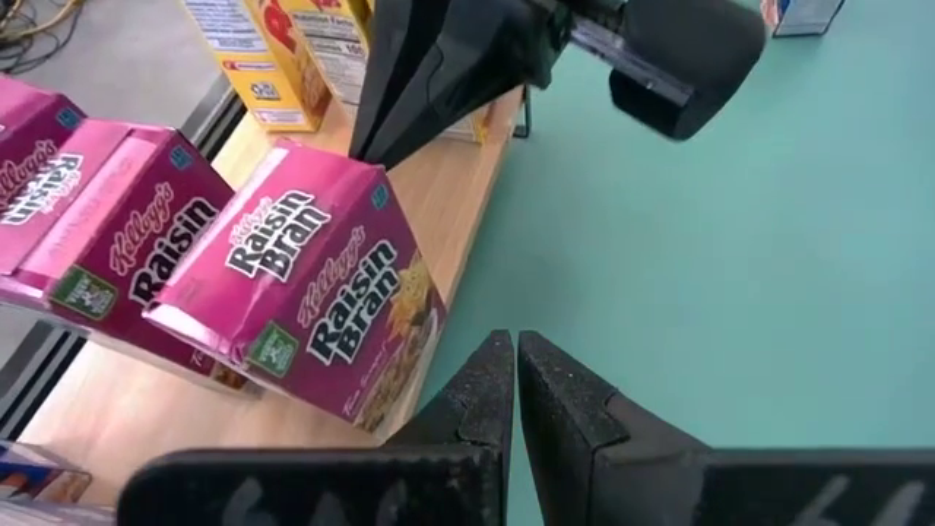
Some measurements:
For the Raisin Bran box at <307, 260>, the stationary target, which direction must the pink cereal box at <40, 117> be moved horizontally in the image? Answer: Right
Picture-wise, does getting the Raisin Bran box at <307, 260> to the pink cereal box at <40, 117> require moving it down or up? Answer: Up
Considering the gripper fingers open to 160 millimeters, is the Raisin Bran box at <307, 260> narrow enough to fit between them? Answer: Yes
